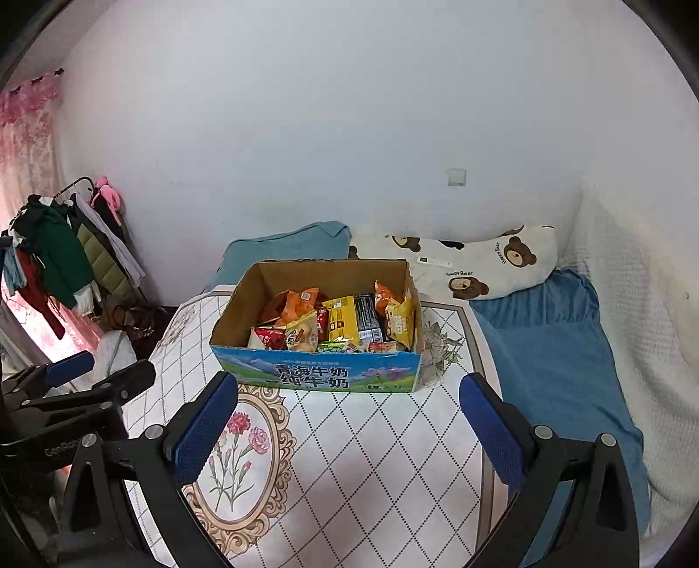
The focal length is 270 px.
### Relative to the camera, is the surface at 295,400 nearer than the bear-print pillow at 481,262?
Yes

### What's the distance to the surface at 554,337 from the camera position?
Roughly 78.3 cm

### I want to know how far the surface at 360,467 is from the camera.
Roughly 32.6 cm

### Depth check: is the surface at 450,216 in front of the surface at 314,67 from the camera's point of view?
No

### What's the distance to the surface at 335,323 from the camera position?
Roughly 50.1 cm

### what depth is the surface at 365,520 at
Roughly 27.0 cm

